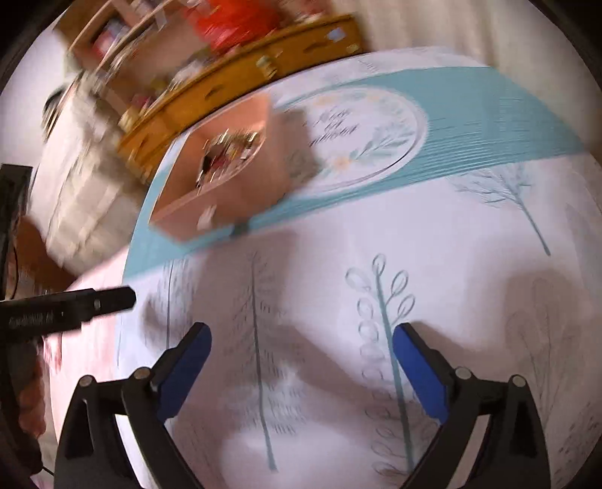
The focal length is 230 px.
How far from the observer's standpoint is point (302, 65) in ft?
2.060

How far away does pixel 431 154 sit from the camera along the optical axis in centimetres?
15.5

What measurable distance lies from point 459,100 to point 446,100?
1.8 centimetres

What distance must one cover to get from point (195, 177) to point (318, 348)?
0.806 feet

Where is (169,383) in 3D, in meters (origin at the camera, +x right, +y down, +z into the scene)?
(-0.049, 0.046, 0.067)

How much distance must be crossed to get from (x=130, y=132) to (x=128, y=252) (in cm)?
88.3

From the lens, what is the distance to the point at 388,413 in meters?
0.097

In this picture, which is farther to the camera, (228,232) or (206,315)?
(228,232)

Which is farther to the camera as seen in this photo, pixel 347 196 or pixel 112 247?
pixel 112 247

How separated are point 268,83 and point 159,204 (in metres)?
0.789

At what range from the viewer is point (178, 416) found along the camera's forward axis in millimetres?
138

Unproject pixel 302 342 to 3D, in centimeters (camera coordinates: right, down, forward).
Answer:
(0.0, 5.0, 13.3)

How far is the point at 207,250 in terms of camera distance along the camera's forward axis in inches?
7.93

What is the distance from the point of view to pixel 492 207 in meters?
0.118

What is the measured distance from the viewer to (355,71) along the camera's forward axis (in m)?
0.272

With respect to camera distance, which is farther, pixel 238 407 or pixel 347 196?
pixel 347 196

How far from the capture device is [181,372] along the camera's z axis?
0.253 feet

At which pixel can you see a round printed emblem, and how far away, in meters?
(361, 132), 0.195 meters
